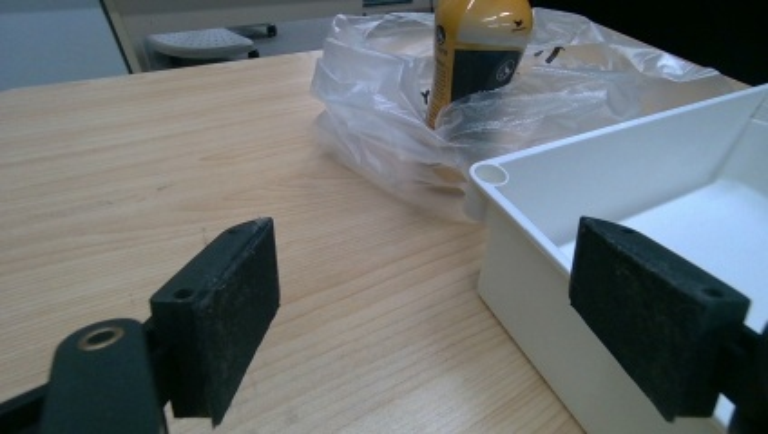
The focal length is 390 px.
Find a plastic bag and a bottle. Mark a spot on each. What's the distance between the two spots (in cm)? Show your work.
Plastic bag: pixel (593, 80), depth: about 22.4 cm
Bottle: pixel (484, 28), depth: about 21.6 cm
Gap across the image: about 7.0 cm
Depth gap = 22.4 - 21.6 = 0.8 cm
Distance = sqrt(gap across the image^2 + depth gap^2) = sqrt(7.0^2 + 0.8^2) = 7.0 cm
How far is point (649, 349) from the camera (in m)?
0.075
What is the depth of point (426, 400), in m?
0.191
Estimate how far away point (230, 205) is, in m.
0.279
